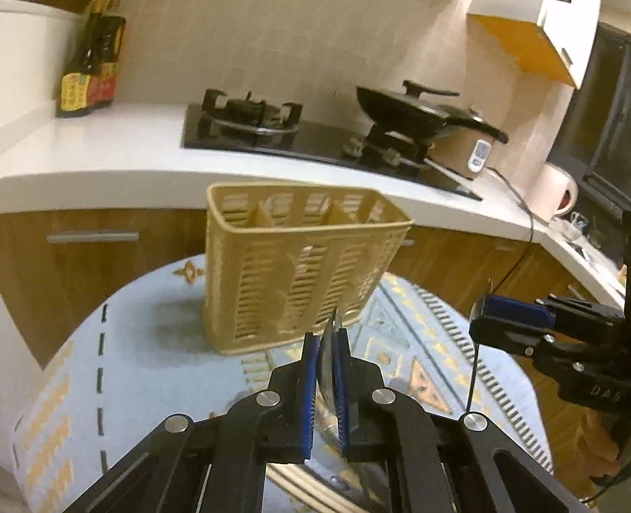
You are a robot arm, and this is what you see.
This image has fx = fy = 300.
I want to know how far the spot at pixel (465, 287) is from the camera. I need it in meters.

0.798m

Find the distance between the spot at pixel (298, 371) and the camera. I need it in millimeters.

91mm

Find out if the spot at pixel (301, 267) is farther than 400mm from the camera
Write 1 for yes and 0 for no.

0

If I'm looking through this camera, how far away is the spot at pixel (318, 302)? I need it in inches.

10.8in

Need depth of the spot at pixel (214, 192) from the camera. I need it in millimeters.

223mm

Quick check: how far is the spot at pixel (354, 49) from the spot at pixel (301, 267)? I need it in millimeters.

899mm

